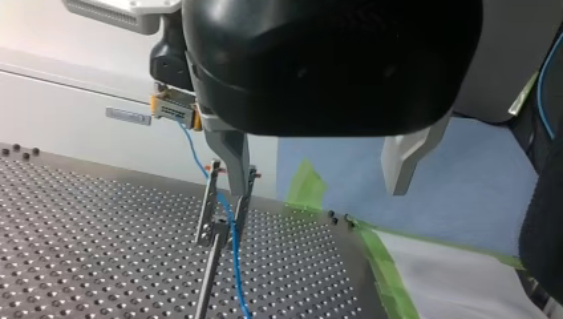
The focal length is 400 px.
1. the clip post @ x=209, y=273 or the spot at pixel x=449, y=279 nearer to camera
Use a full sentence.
Comparing the clip post @ x=209, y=273 with the spot at pixel x=449, y=279, the nearer to the camera is the clip post @ x=209, y=273.
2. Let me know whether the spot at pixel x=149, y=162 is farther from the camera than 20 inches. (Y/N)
Y.
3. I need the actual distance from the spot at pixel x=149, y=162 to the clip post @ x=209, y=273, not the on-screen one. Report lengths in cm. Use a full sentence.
The real-world distance between the spot at pixel x=149, y=162 and the clip post @ x=209, y=273 is approximately 89.5 centimetres.
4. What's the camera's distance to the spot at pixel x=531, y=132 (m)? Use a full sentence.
The spot at pixel x=531, y=132 appears at a camera distance of 1.061 metres.
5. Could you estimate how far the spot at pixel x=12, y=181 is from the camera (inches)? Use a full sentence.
From the viewpoint of this photo, the spot at pixel x=12, y=181 is 21.0 inches away.
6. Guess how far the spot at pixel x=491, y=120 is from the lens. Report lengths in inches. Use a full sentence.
The estimated depth of the spot at pixel x=491, y=120 from the camera is 45.1 inches.
